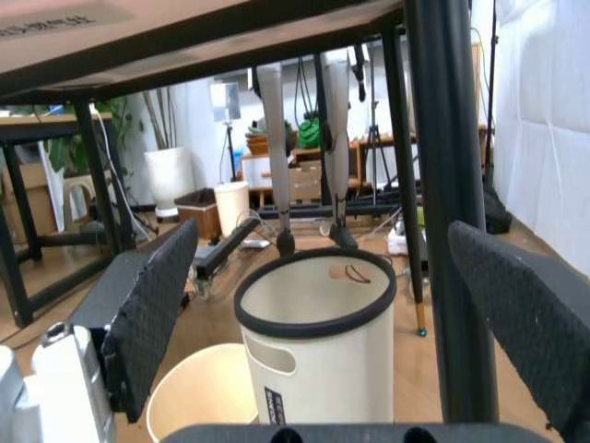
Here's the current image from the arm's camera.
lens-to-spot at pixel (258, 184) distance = 2.44 m
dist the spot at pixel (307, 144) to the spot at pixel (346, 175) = 0.66 m
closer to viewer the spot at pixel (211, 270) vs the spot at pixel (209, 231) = the spot at pixel (211, 270)
